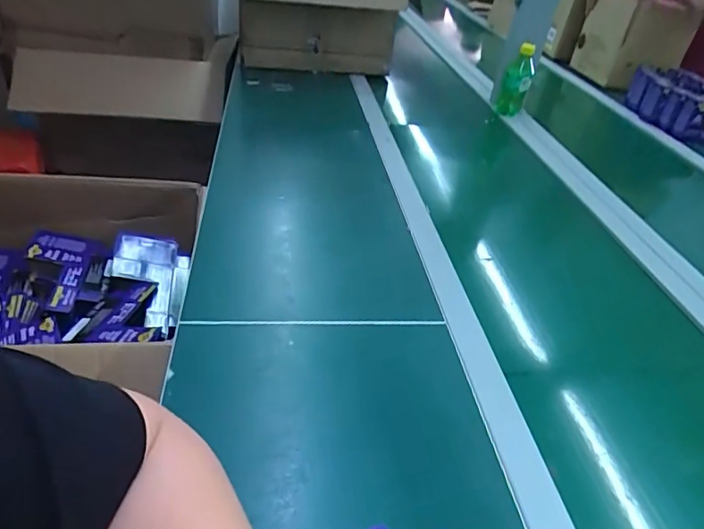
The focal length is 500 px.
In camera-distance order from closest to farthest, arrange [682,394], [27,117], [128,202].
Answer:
[128,202] → [682,394] → [27,117]

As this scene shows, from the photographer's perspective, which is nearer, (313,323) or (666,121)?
(313,323)

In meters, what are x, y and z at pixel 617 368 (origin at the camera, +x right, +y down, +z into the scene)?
(0.825, 0.323, 1.556)

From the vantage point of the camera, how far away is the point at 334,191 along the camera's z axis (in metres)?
1.085

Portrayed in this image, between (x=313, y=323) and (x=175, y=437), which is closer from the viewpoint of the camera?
(x=175, y=437)

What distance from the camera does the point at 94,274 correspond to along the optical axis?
828 millimetres

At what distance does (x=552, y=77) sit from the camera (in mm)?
1662

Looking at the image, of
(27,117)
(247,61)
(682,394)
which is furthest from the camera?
(27,117)

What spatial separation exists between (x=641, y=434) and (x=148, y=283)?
60.11 inches

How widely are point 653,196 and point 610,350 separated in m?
0.481

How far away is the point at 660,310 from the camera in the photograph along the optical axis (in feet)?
4.792

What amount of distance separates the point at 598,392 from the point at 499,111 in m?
0.966

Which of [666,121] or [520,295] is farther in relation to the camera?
[520,295]

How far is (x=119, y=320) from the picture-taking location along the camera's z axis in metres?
0.731

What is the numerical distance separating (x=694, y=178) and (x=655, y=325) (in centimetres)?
43.5

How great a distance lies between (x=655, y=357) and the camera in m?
1.519

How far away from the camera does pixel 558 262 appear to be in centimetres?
146.5

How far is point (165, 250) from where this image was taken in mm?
868

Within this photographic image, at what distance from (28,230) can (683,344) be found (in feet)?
5.509

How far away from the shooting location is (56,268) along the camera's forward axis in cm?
81.2

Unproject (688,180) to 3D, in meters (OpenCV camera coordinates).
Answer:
(0.927, -0.230, 1.381)

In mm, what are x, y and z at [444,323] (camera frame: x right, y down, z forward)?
(105, 67, 571)

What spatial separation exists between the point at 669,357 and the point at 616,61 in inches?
35.63
